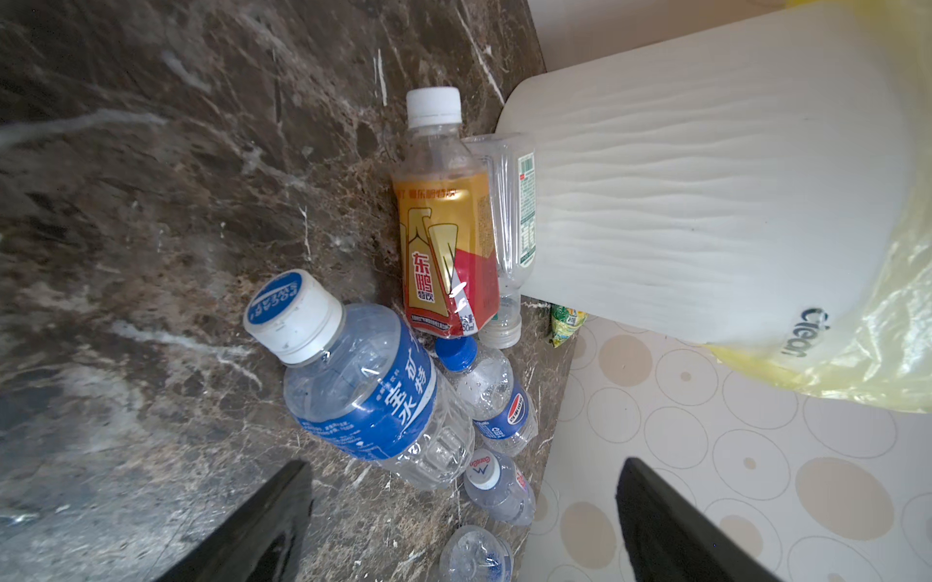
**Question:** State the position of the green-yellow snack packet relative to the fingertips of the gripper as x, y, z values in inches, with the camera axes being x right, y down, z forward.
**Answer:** 6.5, -0.3, 16.2

